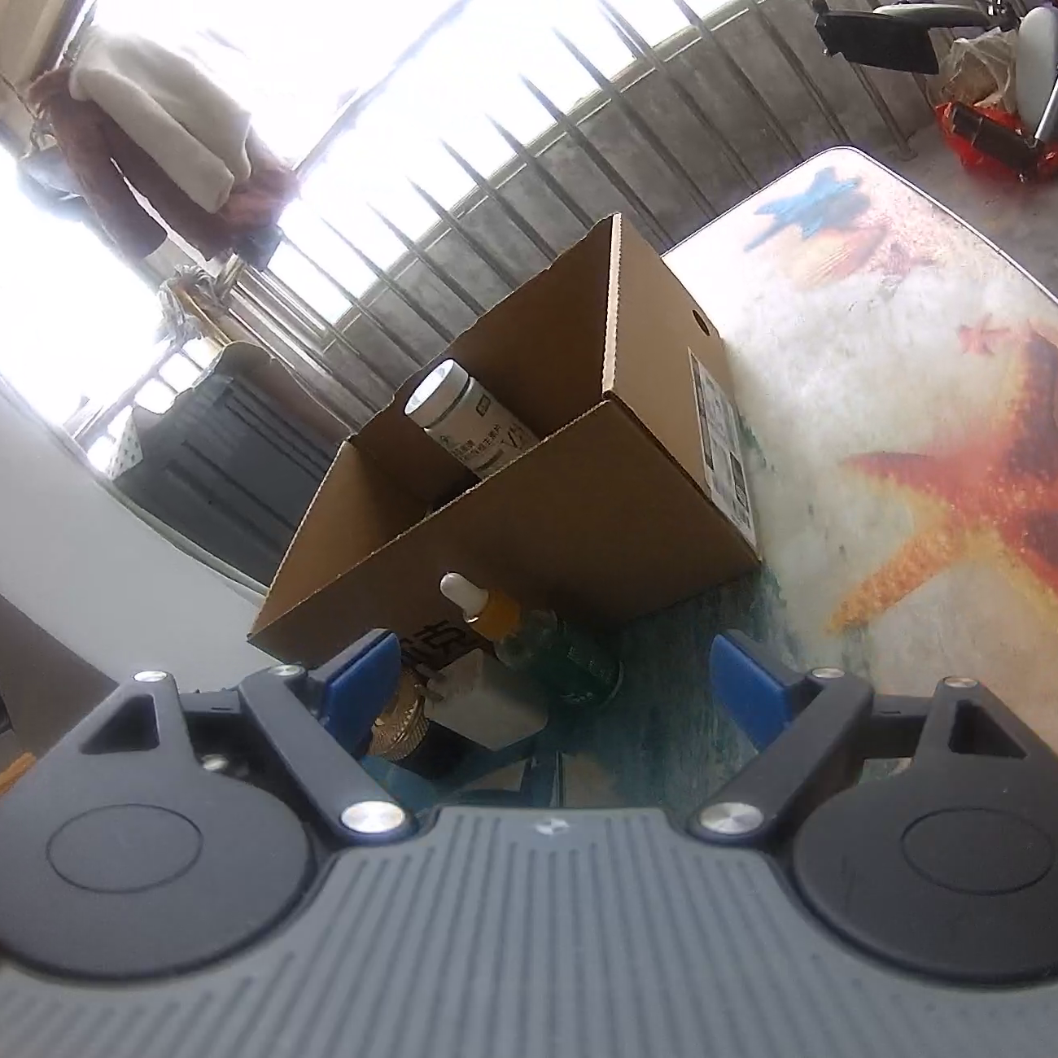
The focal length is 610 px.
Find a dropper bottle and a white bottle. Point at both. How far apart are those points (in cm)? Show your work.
Dropper bottle: at (537, 644), depth ≈ 25.5 cm
White bottle: at (452, 405), depth ≈ 41.8 cm
Gap across the image ≈ 14.3 cm
Depth gap = 41.8 - 25.5 = 16.3 cm
Distance = √(gap across the image² + depth gap²) = √(14.3² + 16.3²) = 21.7 cm
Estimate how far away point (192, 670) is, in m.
0.915
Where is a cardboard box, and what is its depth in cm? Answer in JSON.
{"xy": [605, 526], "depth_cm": 25.1}
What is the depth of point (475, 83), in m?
1.338
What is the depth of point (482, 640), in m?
0.326
